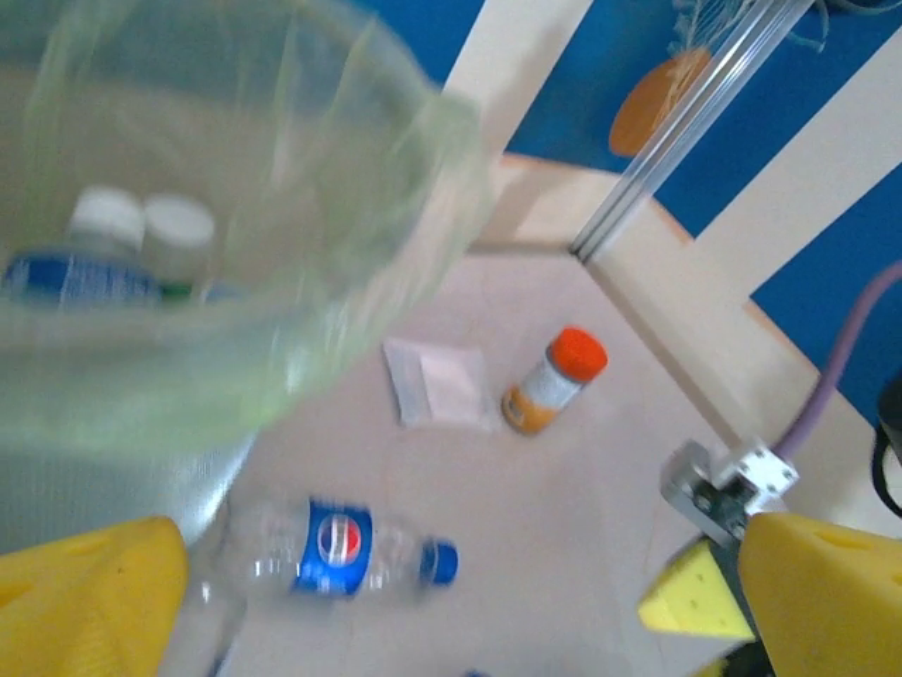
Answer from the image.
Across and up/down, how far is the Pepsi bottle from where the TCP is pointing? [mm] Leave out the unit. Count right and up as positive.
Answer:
-82, -180
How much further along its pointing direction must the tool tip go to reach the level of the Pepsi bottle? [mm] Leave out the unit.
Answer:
170
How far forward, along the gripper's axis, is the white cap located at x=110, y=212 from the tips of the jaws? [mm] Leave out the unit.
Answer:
188
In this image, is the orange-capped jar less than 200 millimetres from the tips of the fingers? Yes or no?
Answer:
No
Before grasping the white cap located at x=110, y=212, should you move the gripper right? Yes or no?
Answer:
No
